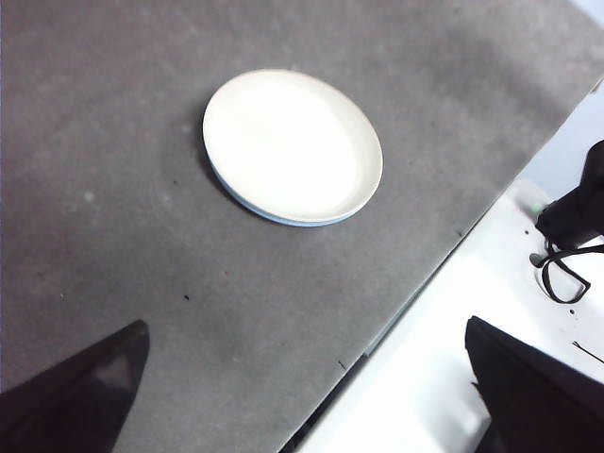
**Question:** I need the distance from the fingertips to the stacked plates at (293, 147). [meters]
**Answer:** 0.398

